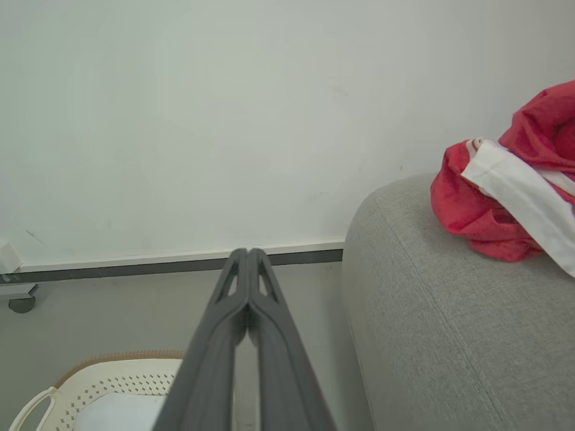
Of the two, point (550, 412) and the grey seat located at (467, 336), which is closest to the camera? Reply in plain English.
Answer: Between point (550, 412) and the grey seat located at (467, 336), the one more in the foreground is point (550, 412).
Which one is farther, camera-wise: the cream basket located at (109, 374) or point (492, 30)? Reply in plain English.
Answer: Checking the cream basket located at (109, 374) against point (492, 30), the farther from the camera turns out to be point (492, 30).
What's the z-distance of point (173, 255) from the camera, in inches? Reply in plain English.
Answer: The distance from the camera to point (173, 255) is 32.1 inches.
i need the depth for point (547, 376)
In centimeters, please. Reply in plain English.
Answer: The depth of point (547, 376) is 19.6 centimeters.
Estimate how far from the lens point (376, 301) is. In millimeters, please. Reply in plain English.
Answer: Point (376, 301) is at a depth of 355 millimeters.
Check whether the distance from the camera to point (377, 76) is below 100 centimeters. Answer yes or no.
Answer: yes
